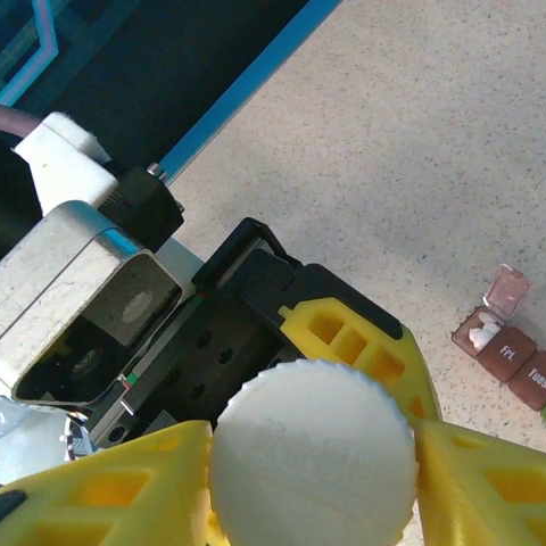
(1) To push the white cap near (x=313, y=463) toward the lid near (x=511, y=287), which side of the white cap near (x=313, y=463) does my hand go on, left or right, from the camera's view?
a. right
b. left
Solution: b. left
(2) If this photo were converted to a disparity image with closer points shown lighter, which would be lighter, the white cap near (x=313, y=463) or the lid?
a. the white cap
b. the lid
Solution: a. the white cap
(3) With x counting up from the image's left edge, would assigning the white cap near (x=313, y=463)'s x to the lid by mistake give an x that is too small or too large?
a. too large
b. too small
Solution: b. too small
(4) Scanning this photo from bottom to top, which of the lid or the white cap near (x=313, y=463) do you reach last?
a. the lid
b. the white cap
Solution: a. the lid
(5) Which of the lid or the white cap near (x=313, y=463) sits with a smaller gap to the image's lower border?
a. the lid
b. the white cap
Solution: b. the white cap
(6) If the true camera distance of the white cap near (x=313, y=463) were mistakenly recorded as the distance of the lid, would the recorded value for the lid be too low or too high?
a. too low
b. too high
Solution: a. too low
